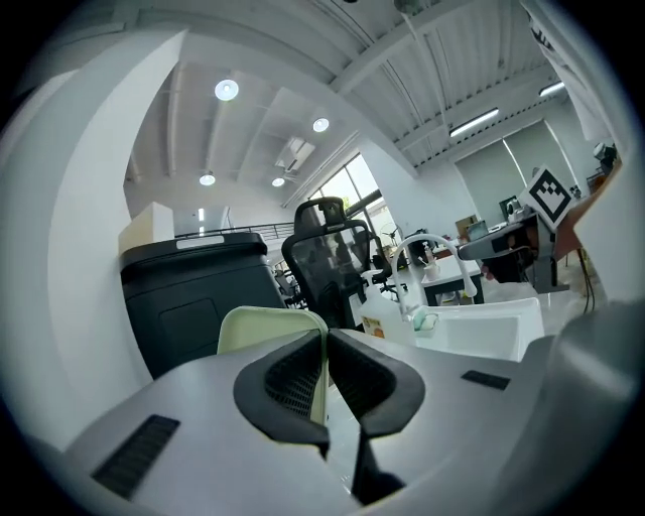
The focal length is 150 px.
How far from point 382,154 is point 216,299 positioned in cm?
592.7

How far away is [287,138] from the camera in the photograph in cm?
476.5

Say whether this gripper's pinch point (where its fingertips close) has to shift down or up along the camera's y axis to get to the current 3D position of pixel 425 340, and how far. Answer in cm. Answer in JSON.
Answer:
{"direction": "down", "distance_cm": 23.6}

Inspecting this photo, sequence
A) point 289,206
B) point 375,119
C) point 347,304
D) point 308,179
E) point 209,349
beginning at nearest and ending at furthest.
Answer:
1. point 209,349
2. point 347,304
3. point 375,119
4. point 308,179
5. point 289,206

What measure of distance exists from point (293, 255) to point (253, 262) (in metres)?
0.200

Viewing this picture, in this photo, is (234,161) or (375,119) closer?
(375,119)

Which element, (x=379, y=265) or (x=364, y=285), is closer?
(x=364, y=285)

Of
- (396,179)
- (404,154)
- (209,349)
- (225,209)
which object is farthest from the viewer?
(225,209)

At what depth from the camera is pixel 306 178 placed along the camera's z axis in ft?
20.791

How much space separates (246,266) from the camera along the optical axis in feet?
1.612

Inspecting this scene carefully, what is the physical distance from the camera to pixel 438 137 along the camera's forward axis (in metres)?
2.599

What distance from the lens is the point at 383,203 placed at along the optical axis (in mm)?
5114

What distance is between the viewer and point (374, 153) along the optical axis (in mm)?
4634

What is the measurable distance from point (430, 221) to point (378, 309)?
194.52 inches

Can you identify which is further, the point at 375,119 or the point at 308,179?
the point at 308,179

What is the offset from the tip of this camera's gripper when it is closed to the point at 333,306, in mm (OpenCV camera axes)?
(46, 218, 682)

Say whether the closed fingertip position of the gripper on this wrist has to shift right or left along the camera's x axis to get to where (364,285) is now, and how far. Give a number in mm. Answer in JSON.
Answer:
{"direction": "right", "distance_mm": 244}

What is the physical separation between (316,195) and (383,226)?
11.998 feet

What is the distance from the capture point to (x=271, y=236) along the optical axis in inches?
250.09

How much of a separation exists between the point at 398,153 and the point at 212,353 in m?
3.662

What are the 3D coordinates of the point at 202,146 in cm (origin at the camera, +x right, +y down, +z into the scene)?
(-405.3, -369.2, 362.1)

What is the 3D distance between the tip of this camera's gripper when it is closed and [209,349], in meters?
0.434

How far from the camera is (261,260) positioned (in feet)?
1.839

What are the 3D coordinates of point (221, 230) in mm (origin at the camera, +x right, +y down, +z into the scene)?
(-3861, -997, 5110)

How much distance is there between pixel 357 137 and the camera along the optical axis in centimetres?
466.3

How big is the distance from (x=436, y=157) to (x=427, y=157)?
0.965 ft

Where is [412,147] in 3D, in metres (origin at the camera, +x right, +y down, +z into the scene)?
(2.136, -2.602, 2.862)
